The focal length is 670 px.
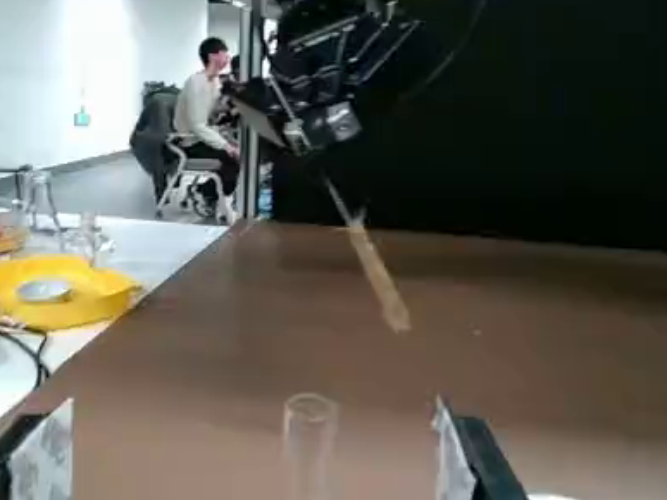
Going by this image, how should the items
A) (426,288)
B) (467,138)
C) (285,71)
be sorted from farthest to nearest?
(467,138) > (426,288) > (285,71)

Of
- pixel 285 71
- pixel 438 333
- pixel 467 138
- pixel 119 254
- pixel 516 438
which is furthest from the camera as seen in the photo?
pixel 467 138

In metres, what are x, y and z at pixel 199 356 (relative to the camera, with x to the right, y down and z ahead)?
(-0.141, 0.110, 0.698)

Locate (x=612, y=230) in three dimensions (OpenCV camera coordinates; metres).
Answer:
(0.536, -0.040, 1.320)

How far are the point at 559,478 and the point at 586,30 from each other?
0.967 m

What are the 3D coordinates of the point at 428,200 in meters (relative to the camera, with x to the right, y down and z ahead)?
(0.188, -0.100, 1.349)

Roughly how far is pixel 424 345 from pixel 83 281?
42.9 cm

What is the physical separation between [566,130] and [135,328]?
907mm

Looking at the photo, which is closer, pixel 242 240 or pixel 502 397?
pixel 502 397

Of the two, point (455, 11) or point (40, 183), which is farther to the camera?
point (455, 11)

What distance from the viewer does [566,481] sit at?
0.521 meters

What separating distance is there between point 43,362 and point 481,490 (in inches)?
24.82

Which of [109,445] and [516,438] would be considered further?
[516,438]

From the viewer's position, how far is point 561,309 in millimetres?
923

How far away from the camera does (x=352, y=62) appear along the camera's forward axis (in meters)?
0.409

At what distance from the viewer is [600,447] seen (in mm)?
573

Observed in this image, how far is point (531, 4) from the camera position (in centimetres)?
124.1

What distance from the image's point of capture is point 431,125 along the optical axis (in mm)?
1313

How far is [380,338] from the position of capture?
0.783m

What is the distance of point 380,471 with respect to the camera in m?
0.518

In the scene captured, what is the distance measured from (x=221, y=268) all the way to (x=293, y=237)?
26.1 cm

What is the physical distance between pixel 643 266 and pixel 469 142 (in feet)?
1.248

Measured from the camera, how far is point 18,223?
100.1cm
